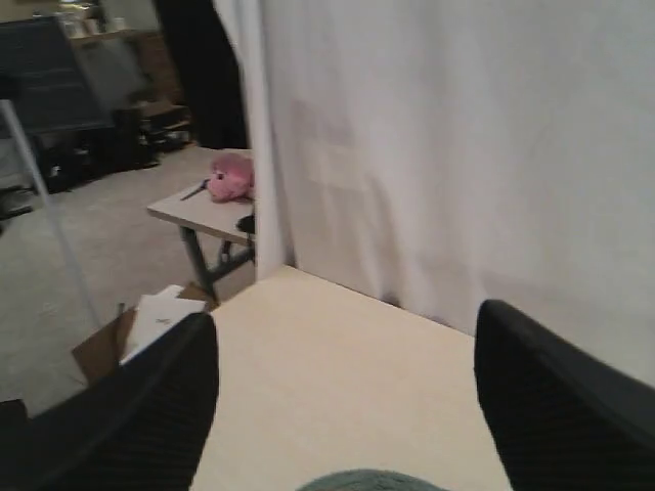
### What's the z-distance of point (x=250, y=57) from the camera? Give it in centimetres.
73.0 cm.

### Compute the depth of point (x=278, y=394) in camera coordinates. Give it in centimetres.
72.9 cm.

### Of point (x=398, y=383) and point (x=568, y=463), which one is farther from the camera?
Point (x=398, y=383).

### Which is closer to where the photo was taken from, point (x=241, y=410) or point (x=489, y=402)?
Point (x=489, y=402).

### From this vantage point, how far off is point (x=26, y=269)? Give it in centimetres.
264.3 cm.

